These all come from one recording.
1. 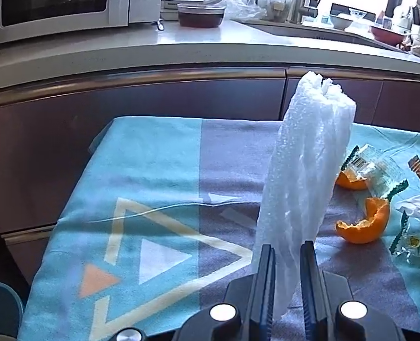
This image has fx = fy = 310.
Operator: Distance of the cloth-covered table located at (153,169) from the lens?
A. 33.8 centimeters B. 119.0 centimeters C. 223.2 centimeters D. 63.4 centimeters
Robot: A
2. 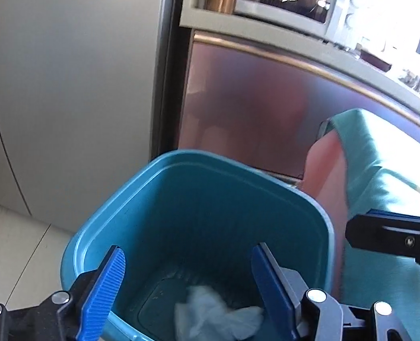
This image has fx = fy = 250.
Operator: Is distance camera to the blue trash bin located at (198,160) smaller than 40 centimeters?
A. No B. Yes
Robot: B
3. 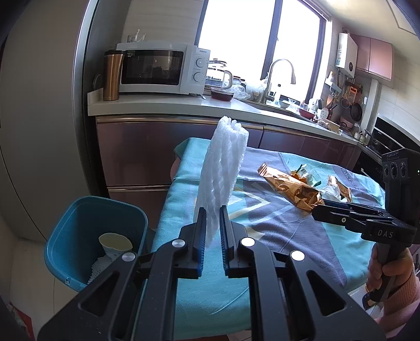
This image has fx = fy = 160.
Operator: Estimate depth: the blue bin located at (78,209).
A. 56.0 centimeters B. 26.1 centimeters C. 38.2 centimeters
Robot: B
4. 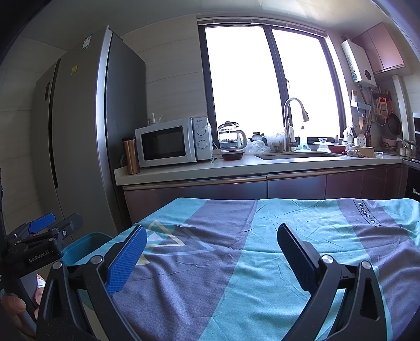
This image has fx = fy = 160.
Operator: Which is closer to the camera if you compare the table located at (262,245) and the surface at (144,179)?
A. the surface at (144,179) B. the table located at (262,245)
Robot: B
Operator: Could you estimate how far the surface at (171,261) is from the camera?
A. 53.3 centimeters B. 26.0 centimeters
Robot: B
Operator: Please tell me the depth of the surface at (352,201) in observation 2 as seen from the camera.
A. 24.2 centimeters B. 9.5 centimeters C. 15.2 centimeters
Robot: A
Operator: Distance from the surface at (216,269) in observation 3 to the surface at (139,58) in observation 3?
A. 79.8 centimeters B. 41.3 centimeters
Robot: A
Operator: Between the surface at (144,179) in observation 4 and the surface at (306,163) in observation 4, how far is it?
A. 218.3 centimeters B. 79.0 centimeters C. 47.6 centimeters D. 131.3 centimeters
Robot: B
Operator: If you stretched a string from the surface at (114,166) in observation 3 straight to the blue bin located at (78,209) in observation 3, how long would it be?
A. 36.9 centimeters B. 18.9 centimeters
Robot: A
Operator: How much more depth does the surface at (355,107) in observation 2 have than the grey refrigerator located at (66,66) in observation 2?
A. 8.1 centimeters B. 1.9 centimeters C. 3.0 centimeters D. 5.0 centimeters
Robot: A
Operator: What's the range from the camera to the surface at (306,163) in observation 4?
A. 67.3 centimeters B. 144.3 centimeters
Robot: A
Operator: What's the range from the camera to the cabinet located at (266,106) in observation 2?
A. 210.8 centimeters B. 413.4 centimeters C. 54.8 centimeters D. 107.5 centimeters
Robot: C
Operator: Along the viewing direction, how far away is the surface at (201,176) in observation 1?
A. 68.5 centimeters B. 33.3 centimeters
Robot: B
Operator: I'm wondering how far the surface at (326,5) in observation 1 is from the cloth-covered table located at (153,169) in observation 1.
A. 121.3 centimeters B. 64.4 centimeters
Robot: A
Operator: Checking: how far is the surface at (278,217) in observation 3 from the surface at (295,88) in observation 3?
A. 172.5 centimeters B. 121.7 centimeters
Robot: A
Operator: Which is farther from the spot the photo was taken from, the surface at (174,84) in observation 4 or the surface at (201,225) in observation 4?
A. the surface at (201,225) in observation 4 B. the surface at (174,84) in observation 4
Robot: B
